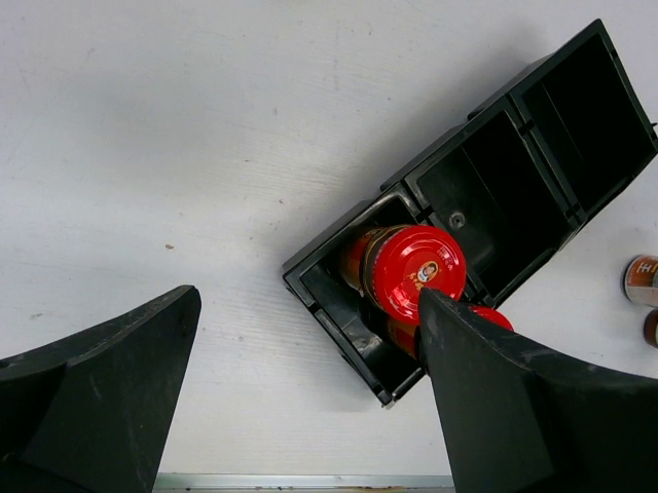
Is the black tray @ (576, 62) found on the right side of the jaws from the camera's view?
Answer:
yes
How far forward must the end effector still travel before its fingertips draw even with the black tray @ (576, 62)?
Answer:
Close to 30.6 cm.
